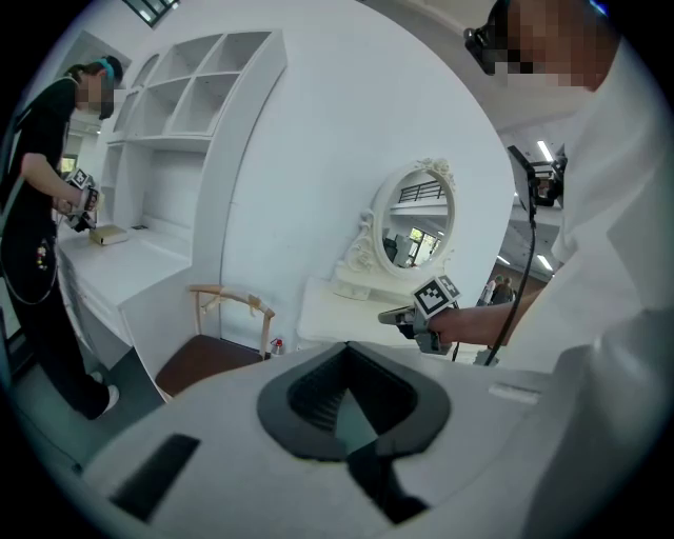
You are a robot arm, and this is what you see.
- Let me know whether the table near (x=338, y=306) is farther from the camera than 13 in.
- Yes
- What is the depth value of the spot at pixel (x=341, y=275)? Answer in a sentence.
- The spot at pixel (x=341, y=275) appears at a camera distance of 31.1 in.
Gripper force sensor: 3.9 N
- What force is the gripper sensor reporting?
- The gripper sensor is reporting a force of 3.9 N.
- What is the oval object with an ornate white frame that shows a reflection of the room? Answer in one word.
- Mirror
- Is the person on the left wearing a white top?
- No, it's black.
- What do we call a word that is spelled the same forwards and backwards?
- A word spelled the same forwards and backwards is called a palindrome.
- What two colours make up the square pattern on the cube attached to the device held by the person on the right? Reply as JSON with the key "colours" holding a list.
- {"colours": ["black", "white"]}
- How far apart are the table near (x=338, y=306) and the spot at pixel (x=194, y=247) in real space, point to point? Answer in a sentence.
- Measured point to point, the table near (x=338, y=306) and the spot at pixel (x=194, y=247) are 27.5 in apart.
